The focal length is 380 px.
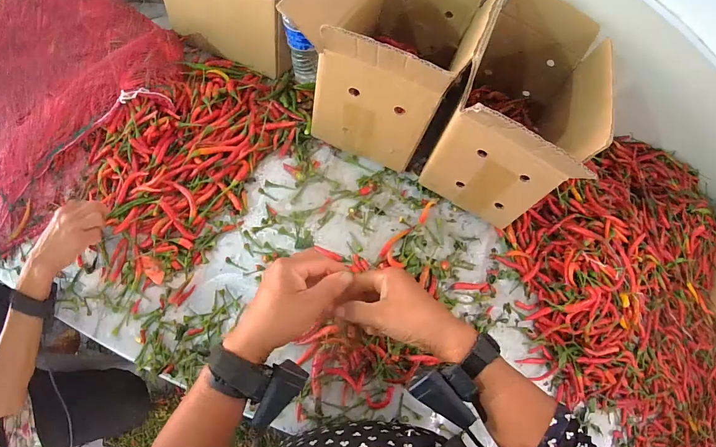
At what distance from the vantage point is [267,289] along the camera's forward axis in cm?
33.3

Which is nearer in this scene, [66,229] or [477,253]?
[66,229]

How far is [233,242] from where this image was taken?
501 millimetres

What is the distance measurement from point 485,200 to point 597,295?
22.0 cm

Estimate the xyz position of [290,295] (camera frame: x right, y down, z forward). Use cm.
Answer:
(-5.9, 6.3, 32.7)

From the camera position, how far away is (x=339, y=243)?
20.48 inches

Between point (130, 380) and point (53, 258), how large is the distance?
470 millimetres

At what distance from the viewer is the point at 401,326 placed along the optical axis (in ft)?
1.110

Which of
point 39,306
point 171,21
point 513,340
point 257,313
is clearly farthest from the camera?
point 171,21

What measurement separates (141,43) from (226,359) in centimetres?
56.5

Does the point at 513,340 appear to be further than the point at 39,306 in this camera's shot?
Yes

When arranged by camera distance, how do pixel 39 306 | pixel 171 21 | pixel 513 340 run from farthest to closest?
pixel 171 21 > pixel 513 340 > pixel 39 306

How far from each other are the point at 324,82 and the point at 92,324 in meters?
0.450

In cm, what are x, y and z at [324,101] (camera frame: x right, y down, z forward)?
(-4.1, -16.3, 48.8)

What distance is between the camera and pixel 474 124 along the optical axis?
0.398m

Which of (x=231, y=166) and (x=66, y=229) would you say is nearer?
(x=66, y=229)

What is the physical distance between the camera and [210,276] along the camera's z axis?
47.9 cm

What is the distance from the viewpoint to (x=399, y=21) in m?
0.592

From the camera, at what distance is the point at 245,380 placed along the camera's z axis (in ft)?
0.960

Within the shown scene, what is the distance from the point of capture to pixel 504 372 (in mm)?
307

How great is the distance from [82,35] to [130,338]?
0.587 meters

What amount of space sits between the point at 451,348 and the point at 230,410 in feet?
0.681

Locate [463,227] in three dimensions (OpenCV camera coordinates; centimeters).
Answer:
(15.9, 0.3, 56.2)
